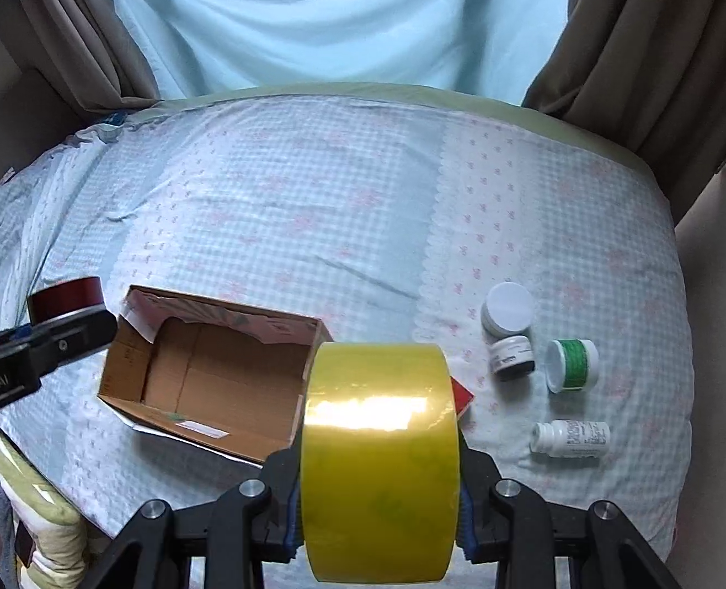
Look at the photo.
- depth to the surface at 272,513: 0.065 m
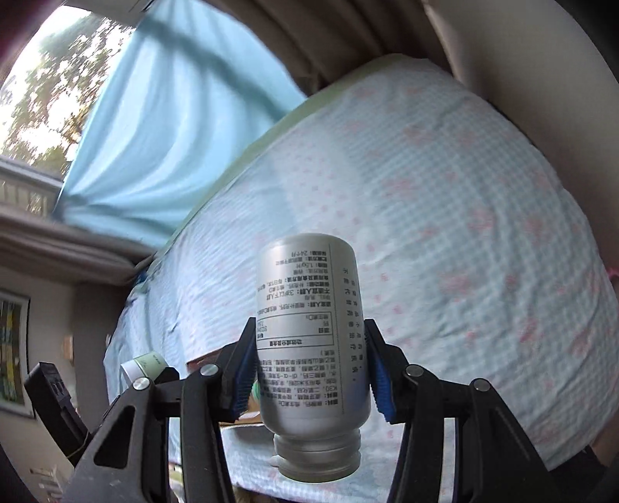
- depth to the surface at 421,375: 0.072 m
